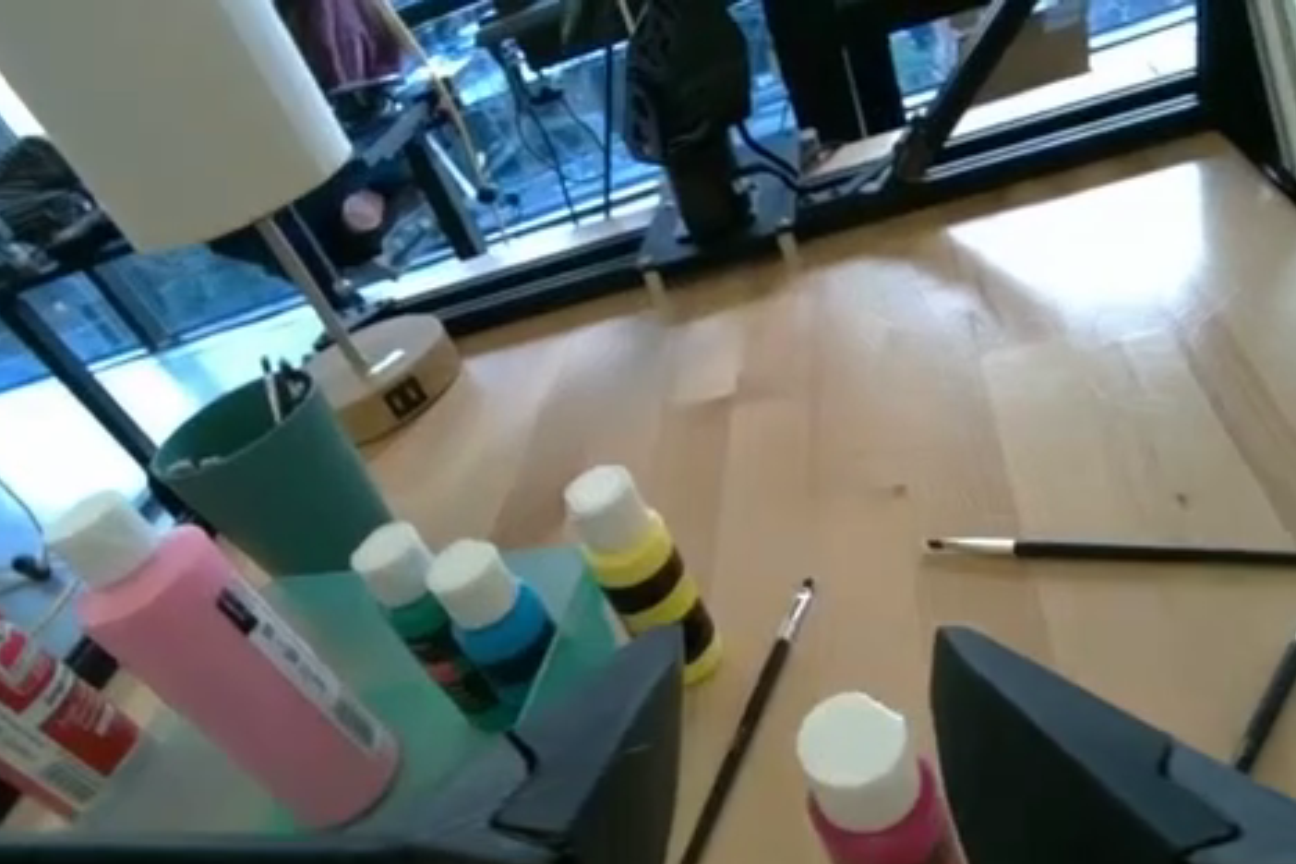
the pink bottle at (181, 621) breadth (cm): 5
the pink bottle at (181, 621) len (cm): 16
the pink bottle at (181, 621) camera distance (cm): 31
